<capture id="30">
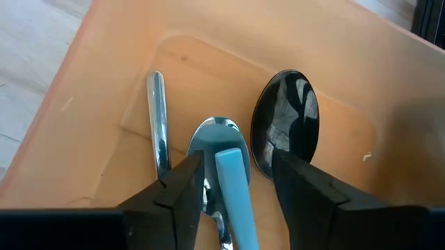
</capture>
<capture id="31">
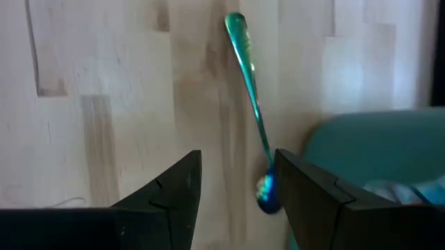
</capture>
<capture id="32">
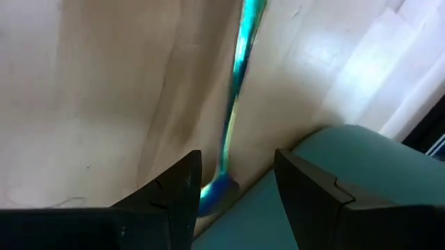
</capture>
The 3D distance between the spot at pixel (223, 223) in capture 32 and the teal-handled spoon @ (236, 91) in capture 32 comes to 8.7 centimetres.
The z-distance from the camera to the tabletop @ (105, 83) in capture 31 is 15.7 centimetres.
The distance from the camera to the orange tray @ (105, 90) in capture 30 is 13.3 centimetres.
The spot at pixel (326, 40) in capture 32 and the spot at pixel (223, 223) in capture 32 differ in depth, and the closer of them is the spot at pixel (326, 40) in capture 32.
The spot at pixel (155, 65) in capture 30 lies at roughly 14.0 centimetres from the camera.
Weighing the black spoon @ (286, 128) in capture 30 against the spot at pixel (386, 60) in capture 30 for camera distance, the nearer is the black spoon @ (286, 128) in capture 30.
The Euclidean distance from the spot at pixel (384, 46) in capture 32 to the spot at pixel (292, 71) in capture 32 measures 6.9 centimetres.
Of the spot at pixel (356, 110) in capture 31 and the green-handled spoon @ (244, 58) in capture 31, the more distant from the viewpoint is the spot at pixel (356, 110) in capture 31.
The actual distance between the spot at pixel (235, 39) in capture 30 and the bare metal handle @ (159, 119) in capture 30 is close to 7.4 centimetres.
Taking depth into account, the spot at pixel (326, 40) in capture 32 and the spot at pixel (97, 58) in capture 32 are 10.9 centimetres apart.
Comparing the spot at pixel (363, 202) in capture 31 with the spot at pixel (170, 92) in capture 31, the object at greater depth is the spot at pixel (170, 92) in capture 31.
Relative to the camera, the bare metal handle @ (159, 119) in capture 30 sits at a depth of 13.3 centimetres.
